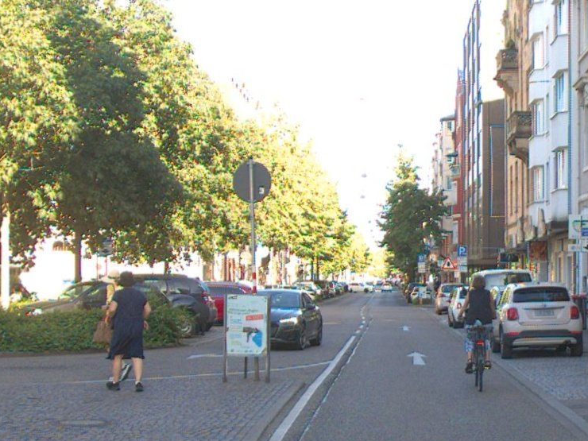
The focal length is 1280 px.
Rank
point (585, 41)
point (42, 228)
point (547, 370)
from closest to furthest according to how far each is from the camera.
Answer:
point (547, 370)
point (42, 228)
point (585, 41)

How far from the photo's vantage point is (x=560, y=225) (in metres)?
46.1

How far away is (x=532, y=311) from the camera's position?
27015mm

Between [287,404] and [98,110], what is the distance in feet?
54.7

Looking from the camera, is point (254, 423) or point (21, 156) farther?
point (21, 156)

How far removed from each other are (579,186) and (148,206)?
1747cm

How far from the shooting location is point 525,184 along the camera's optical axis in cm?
6464

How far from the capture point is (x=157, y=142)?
131 ft

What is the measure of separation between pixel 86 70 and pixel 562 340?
13.5 meters

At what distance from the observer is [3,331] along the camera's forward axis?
26503mm

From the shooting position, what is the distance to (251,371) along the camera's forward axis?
22636 mm

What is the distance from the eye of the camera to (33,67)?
31821 millimetres

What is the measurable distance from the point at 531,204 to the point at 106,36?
27.2 m

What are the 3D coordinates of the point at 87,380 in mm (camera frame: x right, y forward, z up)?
(-3204, 20579, -2391)

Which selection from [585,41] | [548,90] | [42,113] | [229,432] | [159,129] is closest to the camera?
[229,432]

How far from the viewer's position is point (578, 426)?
14588 millimetres

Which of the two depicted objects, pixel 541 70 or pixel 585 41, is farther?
pixel 541 70

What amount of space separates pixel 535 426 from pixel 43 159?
68.5 feet

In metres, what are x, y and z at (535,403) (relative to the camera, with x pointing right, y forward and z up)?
(3.33, 17.49, -2.42)

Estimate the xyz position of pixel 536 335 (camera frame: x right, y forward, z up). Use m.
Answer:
(5.16, 26.91, -2.33)

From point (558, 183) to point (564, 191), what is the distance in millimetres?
2266

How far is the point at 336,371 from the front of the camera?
76.4 ft

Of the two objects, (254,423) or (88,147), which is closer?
(254,423)
